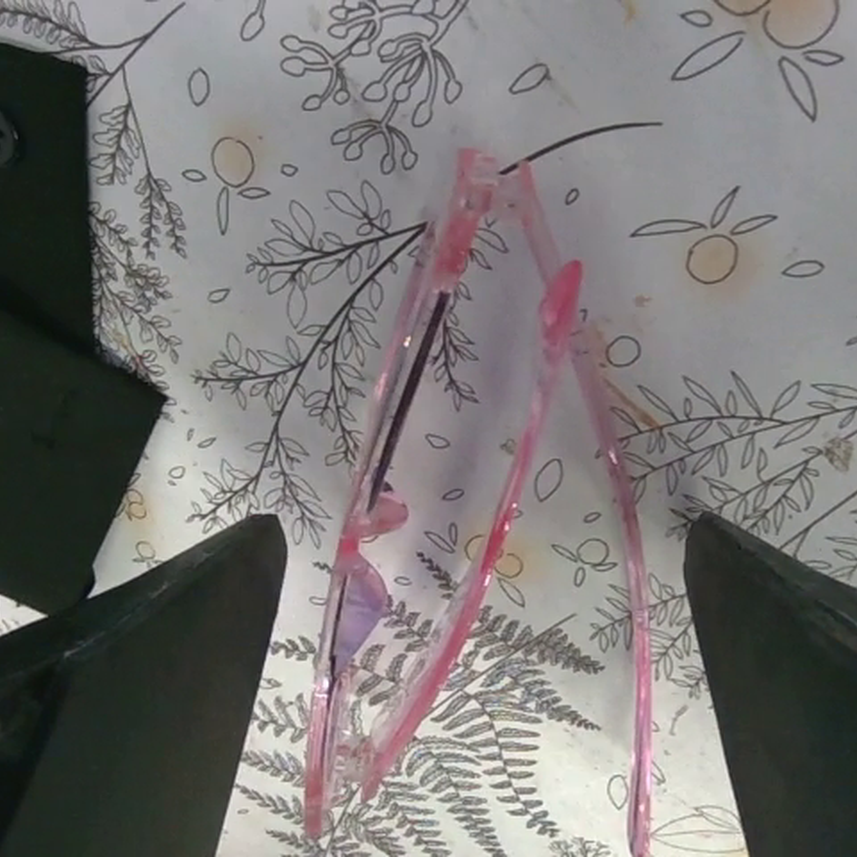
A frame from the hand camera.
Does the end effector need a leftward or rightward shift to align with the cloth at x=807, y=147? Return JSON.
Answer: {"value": "right"}
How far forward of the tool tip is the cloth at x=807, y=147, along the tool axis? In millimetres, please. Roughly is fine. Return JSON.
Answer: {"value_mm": 27}
